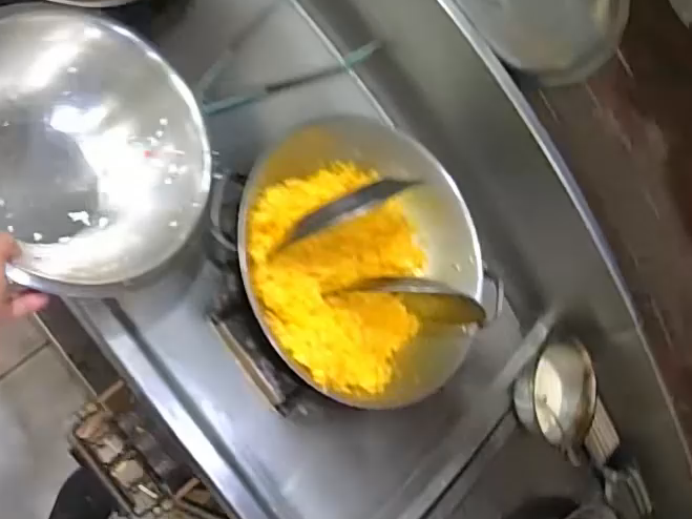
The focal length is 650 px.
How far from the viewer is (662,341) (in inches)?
38.60

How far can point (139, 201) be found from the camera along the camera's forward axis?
703mm

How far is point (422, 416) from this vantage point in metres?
0.921

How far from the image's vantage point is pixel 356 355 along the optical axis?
80.3 centimetres

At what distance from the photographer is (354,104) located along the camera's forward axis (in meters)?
1.023

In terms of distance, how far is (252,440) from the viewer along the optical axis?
780mm

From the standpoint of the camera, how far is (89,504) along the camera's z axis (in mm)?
1259

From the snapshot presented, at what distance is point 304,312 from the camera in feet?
2.517
